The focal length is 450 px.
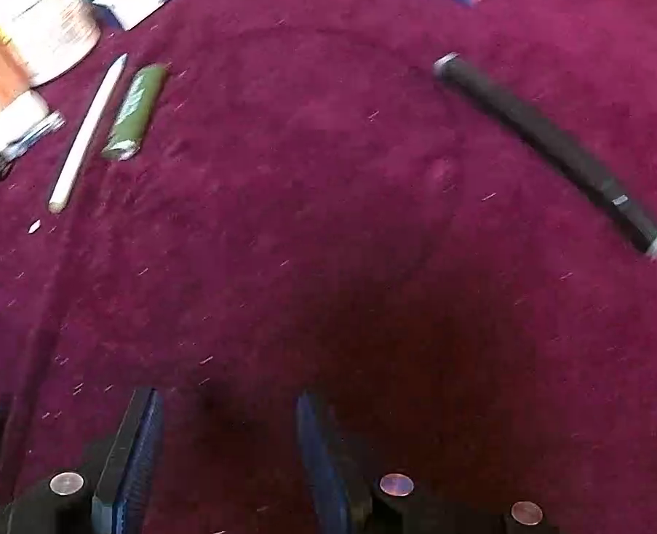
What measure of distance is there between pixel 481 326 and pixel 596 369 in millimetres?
51

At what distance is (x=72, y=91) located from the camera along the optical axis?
0.286m

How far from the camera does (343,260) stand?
182 millimetres

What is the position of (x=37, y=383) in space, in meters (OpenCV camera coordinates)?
(-0.131, 0.054, 0.167)

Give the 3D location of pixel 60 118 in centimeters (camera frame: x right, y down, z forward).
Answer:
(-18.4, -11.0, 26.3)

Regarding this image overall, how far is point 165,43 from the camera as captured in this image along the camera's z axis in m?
0.294

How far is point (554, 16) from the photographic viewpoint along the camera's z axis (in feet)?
0.840

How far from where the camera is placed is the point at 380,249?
0.597 ft

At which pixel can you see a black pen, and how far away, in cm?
(554,152), 18.5 cm

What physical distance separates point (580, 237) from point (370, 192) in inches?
3.85

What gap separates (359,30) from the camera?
0.865ft

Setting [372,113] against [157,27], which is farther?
[157,27]

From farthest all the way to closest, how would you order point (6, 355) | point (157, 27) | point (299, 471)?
1. point (157, 27)
2. point (6, 355)
3. point (299, 471)

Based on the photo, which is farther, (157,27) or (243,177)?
(157,27)

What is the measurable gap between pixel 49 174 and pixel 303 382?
21.1 centimetres

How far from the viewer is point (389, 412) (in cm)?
14.9

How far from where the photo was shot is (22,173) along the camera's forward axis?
24.6 cm

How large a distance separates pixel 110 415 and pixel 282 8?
11.56 inches
